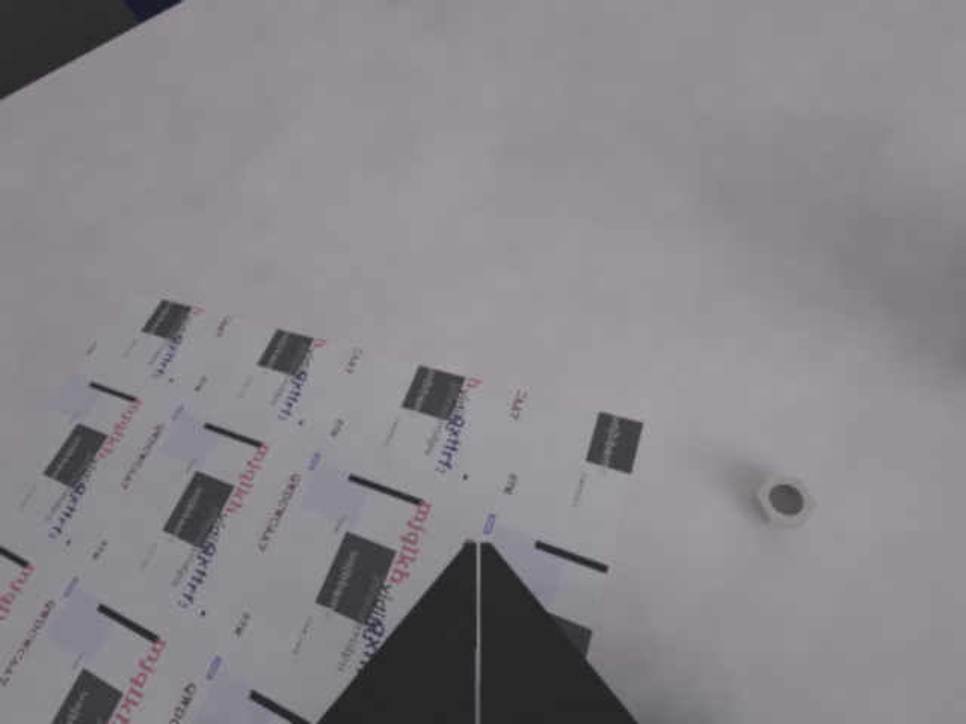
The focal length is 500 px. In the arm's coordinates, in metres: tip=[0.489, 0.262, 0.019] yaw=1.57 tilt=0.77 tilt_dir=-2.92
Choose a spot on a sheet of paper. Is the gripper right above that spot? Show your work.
Sheet of paper: pixel (273, 518)
Where the gripper would land, going straight down: (511, 577)
Offset right in the picture ≈ -0.102 m
Offset up in the picture ≈ 0.025 m
Picture right, in the arm's axes = (cos(yaw), sin(yaw)) = (cos(1.57), sin(1.57)) = (0.001, 1.000)
Picture up, in the arm's axes = (-sin(yaw), cos(yaw)) = (-1.000, 0.001)
Move = offset right × picture right + offset up × picture up = -0.102 × (0.001, 1.000) + 0.025 × (-1.000, 0.001) = (-0.025, -0.102) m
New position = tip + move = (0.489, 0.262) + (-0.025, -0.102) = (0.464, 0.160) m
Distance to move = √((-0.025)² + (-0.102)²) = 0.105 m
Lined up (within 0.02 m)? 0.105 ≥ 0.02, so no
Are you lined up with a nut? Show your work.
Nut: pixel (794, 492)
Where the gripper would land, going straight down: (511, 577)
Offset right in the picture ≈ 0.101 m
Offset up in the picture ≈ 0.025 m
Picture right, in the arm's axes = (cos(yaw), sin(yaw)) = (cos(1.57), sin(1.57)) = (0.001, 1.000)
Picture up, in the arm's axes = (-sin(yaw), cos(yaw)) = (-1.000, 0.001)
Move = offset right × picture right + offset up × picture up = 0.101 × (0.001, 1.000) + 0.025 × (-1.000, 0.001) = (-0.025, 0.101) m
New position = tip + move = (0.489, 0.262) + (-0.025, 0.101) = (0.464, 0.363) m
Distance to move = √((-0.025)² + 0.101²) = 0.104 m
Lined up (within 0.02 m)? 0.104 ≥ 0.02, so no
